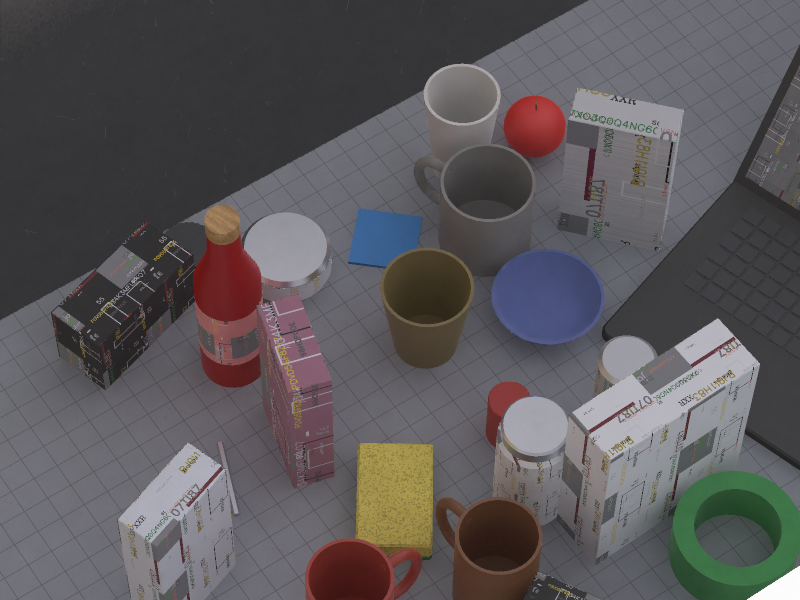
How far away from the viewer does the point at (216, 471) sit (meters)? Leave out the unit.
2.25
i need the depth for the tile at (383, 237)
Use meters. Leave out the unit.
2.58
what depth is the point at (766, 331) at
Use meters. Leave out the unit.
2.52
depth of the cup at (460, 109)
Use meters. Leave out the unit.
2.60
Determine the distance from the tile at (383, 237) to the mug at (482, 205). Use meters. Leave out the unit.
0.10
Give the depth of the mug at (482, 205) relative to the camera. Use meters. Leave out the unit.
2.60
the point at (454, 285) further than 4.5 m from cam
No.
